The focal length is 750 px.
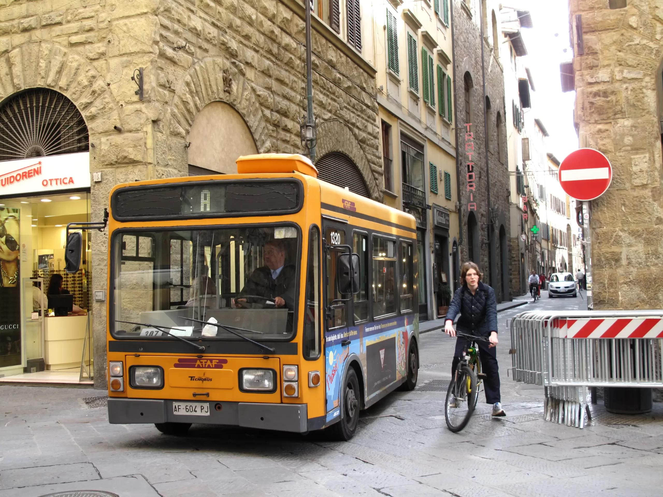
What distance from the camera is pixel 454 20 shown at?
30953 millimetres

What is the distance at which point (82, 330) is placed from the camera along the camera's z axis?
475 inches

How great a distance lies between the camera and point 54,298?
12039mm

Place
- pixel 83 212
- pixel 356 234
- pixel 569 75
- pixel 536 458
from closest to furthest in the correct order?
pixel 536 458 → pixel 356 234 → pixel 83 212 → pixel 569 75

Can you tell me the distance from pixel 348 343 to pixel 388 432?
42.6 inches

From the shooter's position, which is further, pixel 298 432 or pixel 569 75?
pixel 569 75

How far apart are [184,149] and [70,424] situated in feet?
14.5

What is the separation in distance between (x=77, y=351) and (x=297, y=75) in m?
6.87

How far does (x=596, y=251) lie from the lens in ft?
29.2

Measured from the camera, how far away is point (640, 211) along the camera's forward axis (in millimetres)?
8742

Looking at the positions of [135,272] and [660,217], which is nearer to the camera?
[135,272]

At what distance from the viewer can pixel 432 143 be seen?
89.1 feet

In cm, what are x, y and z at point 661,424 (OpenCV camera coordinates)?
(334, 179, 755)

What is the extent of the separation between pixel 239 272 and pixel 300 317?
2.27 ft

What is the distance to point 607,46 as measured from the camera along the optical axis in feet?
29.5

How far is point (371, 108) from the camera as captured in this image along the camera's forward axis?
66.0 ft

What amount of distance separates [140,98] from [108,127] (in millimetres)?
660

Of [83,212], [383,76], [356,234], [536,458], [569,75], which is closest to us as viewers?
[536,458]

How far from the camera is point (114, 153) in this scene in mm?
10477

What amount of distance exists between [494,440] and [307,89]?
939 cm

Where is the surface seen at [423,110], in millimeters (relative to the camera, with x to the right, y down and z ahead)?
(3214, -4841, 26203)

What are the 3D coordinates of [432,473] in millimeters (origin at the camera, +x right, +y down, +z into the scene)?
(805, 1785, 5930)

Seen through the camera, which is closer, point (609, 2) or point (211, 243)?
point (211, 243)
